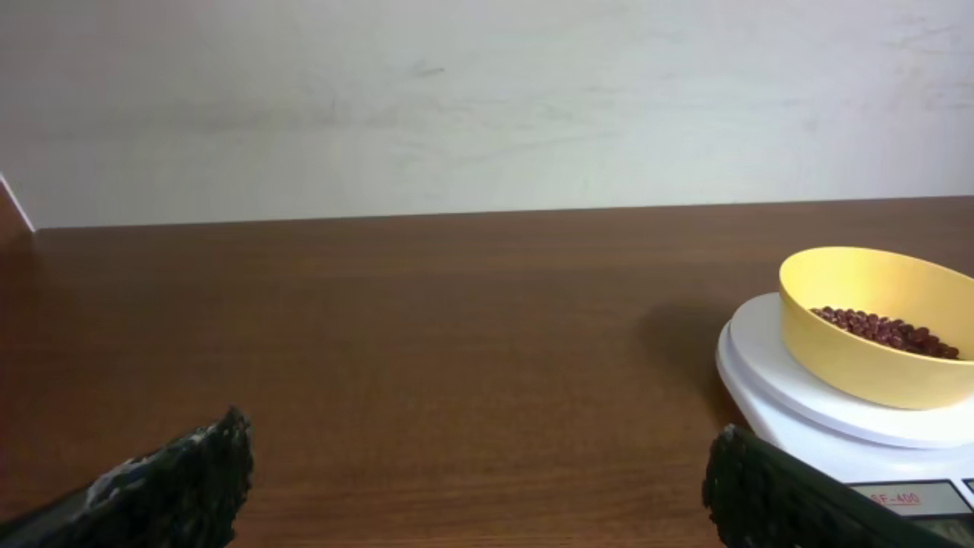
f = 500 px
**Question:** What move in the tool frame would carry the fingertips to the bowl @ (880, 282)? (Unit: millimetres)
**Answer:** Right 266 mm; down 78 mm; forward 226 mm

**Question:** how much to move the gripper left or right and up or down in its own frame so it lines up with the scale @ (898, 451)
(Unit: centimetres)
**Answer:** Right 22.3 cm; down 13.0 cm

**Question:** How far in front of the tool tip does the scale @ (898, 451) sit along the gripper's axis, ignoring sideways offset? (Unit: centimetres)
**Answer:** 12.6 cm

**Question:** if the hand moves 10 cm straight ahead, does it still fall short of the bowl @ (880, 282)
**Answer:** Yep

